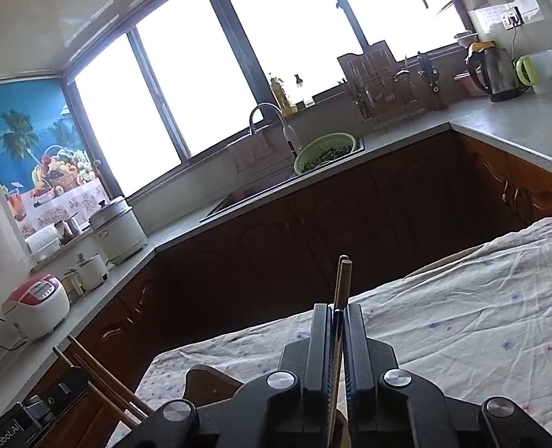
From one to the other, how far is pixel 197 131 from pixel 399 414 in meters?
2.243

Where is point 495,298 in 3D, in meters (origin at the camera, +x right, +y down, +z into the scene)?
(0.258, 0.090, 0.332)

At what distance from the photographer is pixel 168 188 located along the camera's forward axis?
2.135m

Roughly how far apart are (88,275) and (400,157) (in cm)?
144.3

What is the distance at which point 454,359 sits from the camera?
0.294 m

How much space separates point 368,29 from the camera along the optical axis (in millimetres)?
1668

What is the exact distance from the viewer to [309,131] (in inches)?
68.39

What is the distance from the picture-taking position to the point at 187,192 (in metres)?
2.101

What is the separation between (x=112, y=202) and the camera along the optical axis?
168.1 cm

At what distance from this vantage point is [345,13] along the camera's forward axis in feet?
5.440

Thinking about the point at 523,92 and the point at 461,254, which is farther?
the point at 523,92

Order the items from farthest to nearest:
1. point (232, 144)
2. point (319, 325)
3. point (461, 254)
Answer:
point (232, 144)
point (461, 254)
point (319, 325)

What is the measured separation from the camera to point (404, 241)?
4.255ft

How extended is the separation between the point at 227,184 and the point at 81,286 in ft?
3.356

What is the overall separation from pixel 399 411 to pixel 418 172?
4.097 feet

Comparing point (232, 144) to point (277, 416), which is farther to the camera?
point (232, 144)

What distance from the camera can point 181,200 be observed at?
7.000 feet

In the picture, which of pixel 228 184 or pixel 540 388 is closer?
pixel 540 388

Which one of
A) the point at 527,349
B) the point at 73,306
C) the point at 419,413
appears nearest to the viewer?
the point at 419,413

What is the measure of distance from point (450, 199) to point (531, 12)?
901 mm

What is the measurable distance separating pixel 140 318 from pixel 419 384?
1460mm

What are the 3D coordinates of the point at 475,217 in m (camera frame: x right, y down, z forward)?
(0.781, -0.029, 1.164)

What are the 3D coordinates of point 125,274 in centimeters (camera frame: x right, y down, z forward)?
(-68.1, 22.0, 139.3)
